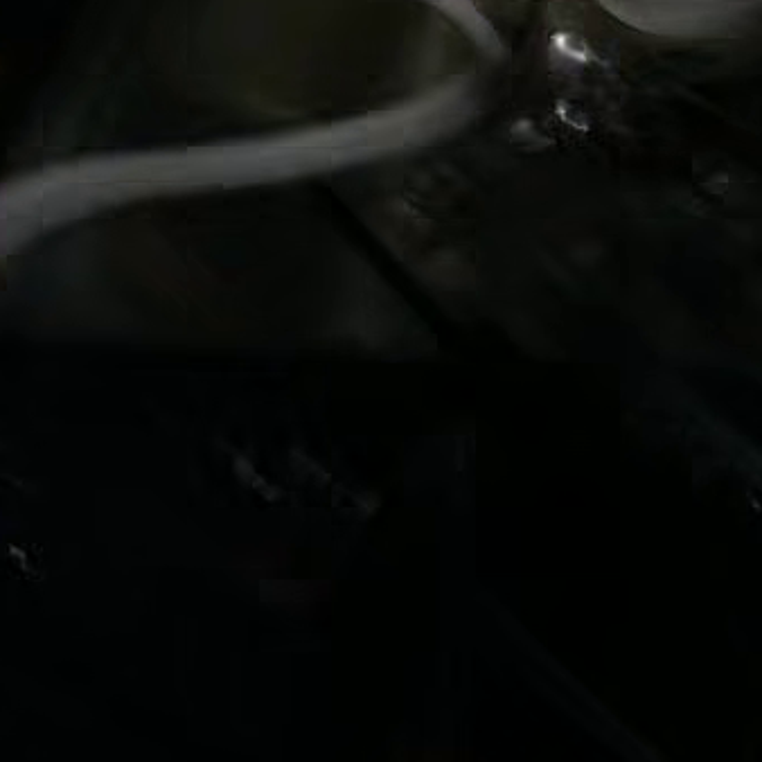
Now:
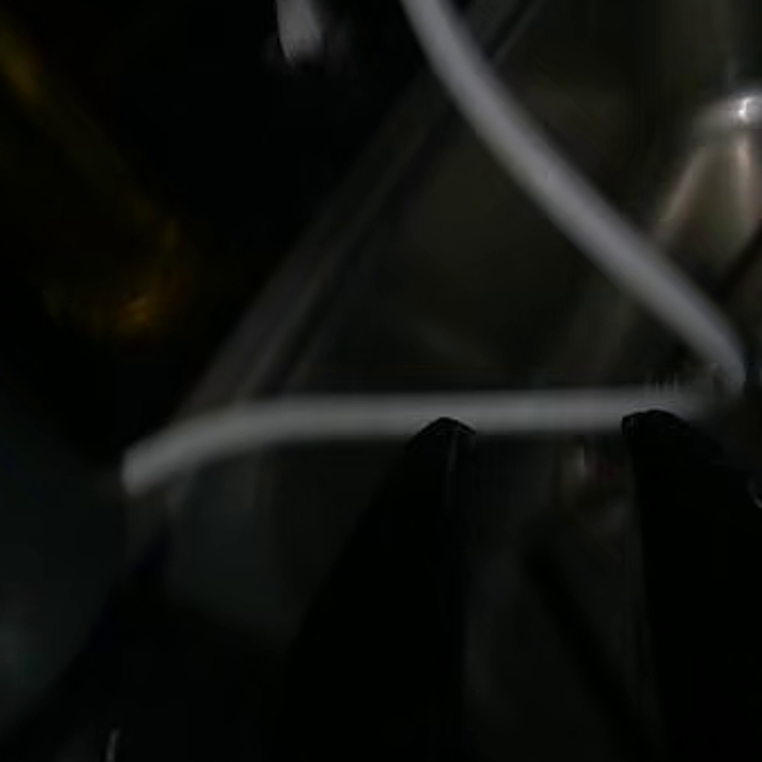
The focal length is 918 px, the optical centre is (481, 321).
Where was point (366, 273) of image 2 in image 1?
[152, 34]
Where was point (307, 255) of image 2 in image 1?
[89, 23]
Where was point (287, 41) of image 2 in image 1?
out of view
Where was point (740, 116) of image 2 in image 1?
out of view
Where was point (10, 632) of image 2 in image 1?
out of view
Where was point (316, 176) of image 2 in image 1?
out of view
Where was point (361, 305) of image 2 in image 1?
[154, 64]
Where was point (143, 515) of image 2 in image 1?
out of view
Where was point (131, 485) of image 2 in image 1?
out of view
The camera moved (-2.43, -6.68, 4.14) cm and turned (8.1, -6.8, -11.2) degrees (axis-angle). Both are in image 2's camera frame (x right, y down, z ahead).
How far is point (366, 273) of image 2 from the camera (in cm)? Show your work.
Match in image 1: (152, 34)
Lens distortion: small
With the camera's turn undone = (152, 34) rotated by (-8.1, 6.8, 11.2) degrees = (324, 133)
Shift in y = 133 - 273 = -140 px
Pixels from centre = 133 - 321 = -188 px
Depth = (focal length · move down - pixels from centre · move ahead) / shift = (918 · (-6.68) - (-188) · 4.14) / (-140) = (-6132.24 - (-778.32)) / (-140) = -5353.92 / (-140) = 38.2 cm
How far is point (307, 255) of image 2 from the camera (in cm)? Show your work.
Match in image 1: (89, 23)
Lens distortion: small
With the camera's turn undone = (89, 23) rotated by (-8.1, 6.8, 11.2) degrees = (271, 115)
Shift in y = 115 - 255 = -140 px
Pixels from centre = 115 - 321 = -206 px
Depth = (focal length · move down - pixels from centre · move ahead) / shift = (918 · (-6.68) - (-206) · 4.14) / (-140) = (-6132.24 - (-852.84)) / (-140) = -5279.4 / (-140) = 37.7 cm
